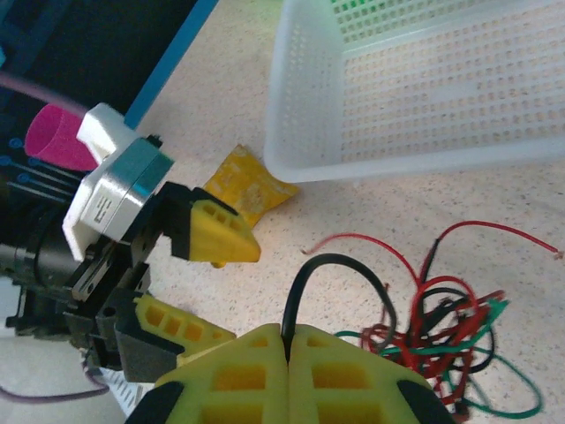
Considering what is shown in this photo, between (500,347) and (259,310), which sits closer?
(500,347)

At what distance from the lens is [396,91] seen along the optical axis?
41.4 cm

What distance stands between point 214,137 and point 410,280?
366 mm

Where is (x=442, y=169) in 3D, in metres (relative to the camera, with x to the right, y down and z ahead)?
(0.124, -0.036, 0.268)

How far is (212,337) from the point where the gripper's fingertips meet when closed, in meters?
0.115

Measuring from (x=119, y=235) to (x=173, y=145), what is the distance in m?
0.438

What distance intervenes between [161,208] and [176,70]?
0.509 meters

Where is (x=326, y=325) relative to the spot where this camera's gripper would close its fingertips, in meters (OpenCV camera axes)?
(0.045, 0.085, 0.283)

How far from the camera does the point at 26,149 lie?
47.7 centimetres

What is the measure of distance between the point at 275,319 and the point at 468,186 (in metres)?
0.255

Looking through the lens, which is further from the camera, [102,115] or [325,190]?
[325,190]

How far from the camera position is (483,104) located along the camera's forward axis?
1.185 ft

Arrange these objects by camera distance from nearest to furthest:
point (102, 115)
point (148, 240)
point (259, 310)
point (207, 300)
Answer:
point (102, 115) → point (148, 240) → point (259, 310) → point (207, 300)

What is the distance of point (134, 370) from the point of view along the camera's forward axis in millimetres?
192

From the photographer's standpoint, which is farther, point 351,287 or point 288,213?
point 288,213

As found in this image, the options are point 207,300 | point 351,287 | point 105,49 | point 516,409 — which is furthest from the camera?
point 105,49

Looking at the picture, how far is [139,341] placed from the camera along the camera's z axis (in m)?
0.174

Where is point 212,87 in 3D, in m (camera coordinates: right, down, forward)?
(-0.122, -0.219, 0.591)

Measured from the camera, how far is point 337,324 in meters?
0.371

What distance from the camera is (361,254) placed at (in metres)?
0.382

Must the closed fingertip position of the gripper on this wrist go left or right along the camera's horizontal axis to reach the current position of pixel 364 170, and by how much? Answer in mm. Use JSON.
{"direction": "right", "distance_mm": 67}

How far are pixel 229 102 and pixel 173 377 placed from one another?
0.541 metres

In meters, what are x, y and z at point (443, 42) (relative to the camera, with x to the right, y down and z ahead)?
(0.188, -0.204, 0.403)

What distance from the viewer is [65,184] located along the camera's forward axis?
27.27 inches

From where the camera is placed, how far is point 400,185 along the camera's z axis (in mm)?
384

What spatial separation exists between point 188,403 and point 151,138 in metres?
0.164

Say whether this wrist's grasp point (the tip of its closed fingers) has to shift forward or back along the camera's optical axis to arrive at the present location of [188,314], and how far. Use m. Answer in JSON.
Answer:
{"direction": "forward", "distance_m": 0.102}
